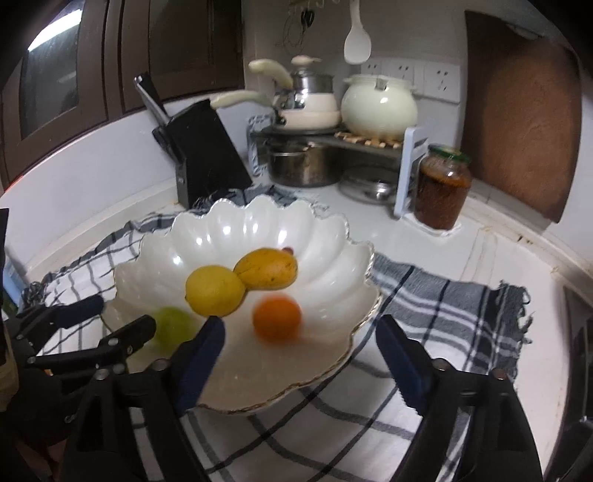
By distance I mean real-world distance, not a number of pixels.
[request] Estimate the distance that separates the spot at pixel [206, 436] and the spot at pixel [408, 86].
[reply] About 577 millimetres.
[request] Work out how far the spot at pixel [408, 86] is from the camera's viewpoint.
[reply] About 308 millimetres.
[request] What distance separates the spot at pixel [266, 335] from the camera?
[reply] About 210 millimetres.
